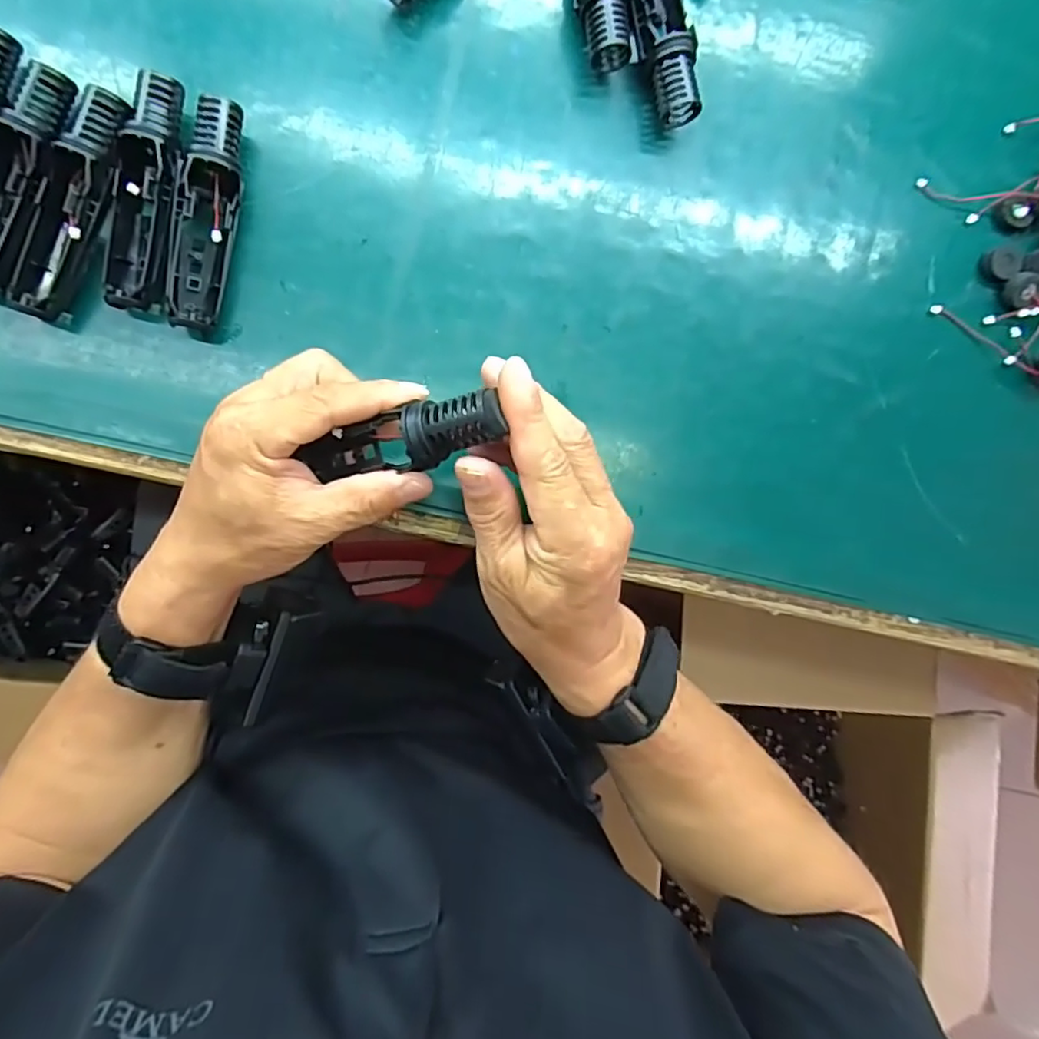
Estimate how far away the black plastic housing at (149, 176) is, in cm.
32.9
